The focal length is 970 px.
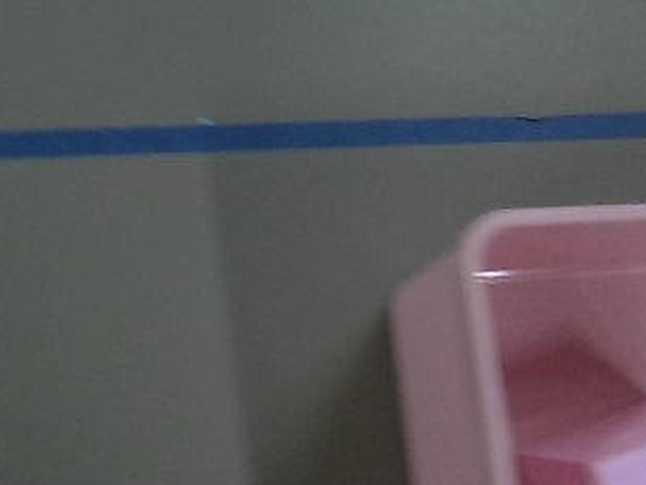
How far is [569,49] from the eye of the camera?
39.7 cm

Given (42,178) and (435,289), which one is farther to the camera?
(42,178)

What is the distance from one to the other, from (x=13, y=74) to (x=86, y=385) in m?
0.119

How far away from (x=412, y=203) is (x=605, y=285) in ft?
0.261

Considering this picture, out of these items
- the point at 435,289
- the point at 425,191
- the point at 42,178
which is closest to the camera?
the point at 435,289

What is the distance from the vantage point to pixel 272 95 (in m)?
0.374

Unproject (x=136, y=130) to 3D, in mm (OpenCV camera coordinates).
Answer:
(-70, -42, 363)

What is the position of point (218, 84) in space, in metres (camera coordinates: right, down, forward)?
(-0.040, -0.059, 0.371)

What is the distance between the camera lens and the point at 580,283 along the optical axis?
0.381 m

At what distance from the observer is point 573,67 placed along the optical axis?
1.300ft

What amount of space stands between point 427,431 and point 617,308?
0.093 m

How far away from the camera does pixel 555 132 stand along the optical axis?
0.391 metres

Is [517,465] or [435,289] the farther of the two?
[517,465]

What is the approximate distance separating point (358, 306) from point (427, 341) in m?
0.039

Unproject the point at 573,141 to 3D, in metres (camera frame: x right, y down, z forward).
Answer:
(0.096, -0.039, 0.392)

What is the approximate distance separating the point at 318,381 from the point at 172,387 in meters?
0.055

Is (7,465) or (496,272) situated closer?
(7,465)

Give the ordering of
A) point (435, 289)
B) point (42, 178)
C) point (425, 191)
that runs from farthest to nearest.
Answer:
point (425, 191) → point (42, 178) → point (435, 289)

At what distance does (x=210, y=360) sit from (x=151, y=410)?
0.094ft

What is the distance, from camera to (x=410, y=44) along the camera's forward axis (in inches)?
15.20

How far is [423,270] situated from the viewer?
0.376 metres

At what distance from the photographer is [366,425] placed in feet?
1.191

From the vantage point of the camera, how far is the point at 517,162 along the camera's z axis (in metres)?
0.387
